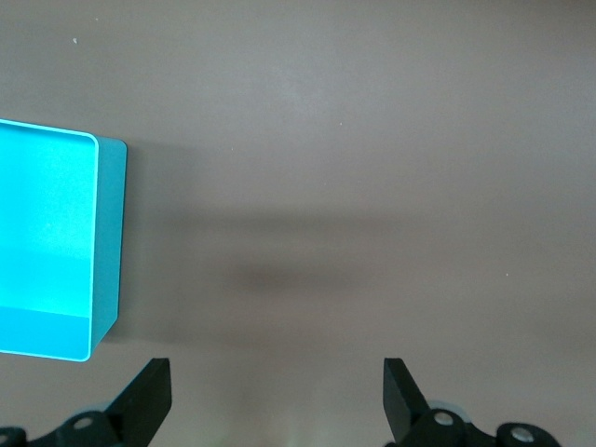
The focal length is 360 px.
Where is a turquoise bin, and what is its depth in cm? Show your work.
Pixel: (60, 176)
Edges: (51, 356), (63, 129)
Span in pixels = √((63 - 51)² + (356 - 129)²) = 227 px
Real span ≈ 33.3 cm
Depth = focal length · real span / span in pixels = 360 · 33.3 / 227 = 52.8 cm
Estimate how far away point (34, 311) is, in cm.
59.7
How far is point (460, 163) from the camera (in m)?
0.55
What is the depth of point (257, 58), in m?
0.52
